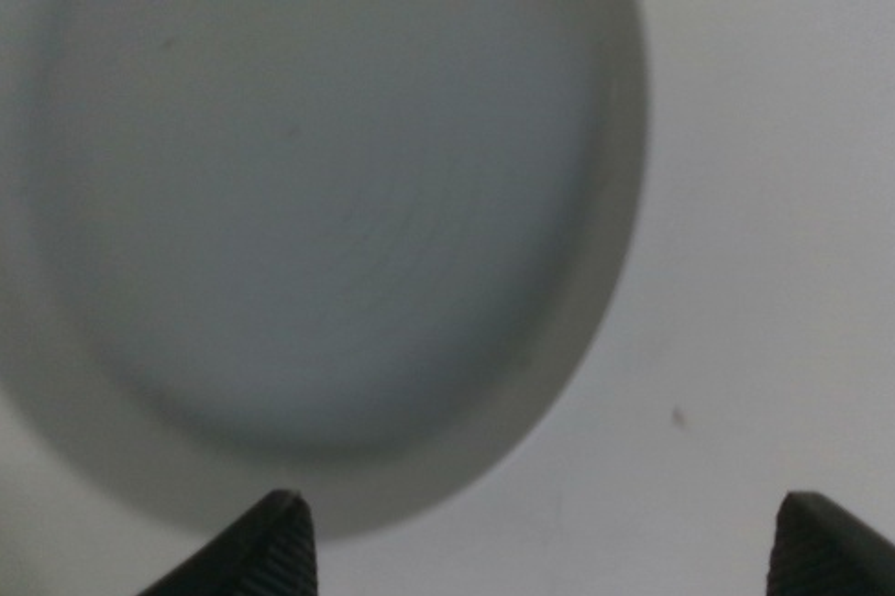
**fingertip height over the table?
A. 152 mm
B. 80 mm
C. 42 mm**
B

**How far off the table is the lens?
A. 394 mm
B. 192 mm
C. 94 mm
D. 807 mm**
B

